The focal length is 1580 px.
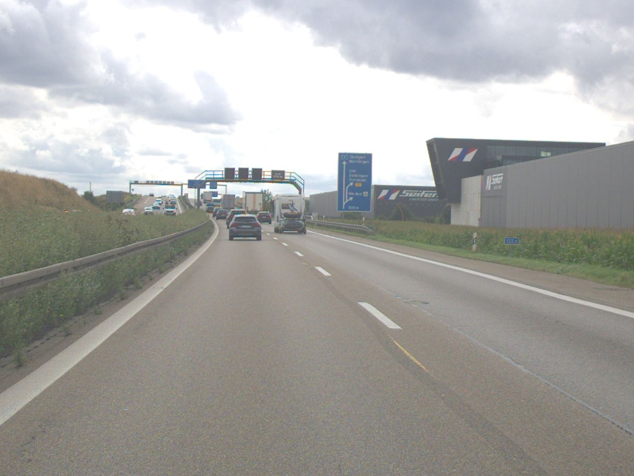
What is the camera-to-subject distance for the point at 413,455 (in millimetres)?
9885

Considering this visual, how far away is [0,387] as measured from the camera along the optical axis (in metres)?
13.7

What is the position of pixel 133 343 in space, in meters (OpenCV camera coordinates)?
(-2.13, 1.21, 18.20)

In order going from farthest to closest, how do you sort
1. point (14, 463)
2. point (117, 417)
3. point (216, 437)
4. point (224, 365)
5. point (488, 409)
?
point (224, 365)
point (488, 409)
point (117, 417)
point (216, 437)
point (14, 463)

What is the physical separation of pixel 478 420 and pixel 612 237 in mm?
51848

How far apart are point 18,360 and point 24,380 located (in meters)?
2.25

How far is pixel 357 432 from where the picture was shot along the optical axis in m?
11.1

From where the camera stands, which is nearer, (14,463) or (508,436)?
(14,463)

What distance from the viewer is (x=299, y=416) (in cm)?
1183

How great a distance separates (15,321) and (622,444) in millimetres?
7646

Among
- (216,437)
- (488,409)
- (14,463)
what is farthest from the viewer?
(488,409)

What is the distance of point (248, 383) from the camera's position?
13999 mm

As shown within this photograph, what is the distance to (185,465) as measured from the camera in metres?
9.58

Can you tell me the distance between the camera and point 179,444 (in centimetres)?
1024

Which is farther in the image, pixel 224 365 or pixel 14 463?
pixel 224 365

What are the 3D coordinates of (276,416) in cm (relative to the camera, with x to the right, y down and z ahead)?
(-31, 133, 1179)

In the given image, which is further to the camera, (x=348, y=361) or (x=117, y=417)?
(x=348, y=361)

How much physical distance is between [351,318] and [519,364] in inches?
257

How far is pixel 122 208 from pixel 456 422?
23085 mm

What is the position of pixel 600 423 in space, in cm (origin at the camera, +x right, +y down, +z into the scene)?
(209, 136, 1167)

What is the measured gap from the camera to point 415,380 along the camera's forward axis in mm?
14412

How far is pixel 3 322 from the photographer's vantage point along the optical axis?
15.5m

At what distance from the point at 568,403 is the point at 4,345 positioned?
5953 mm
